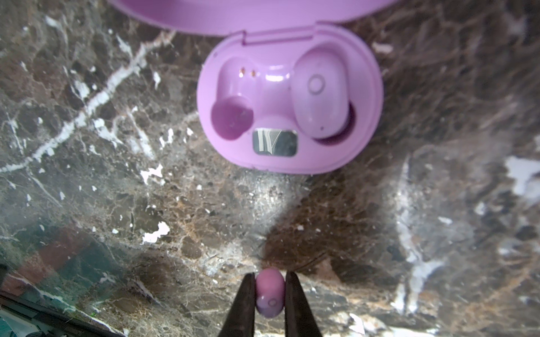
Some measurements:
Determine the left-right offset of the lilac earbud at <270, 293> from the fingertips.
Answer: 0.2 centimetres to the right
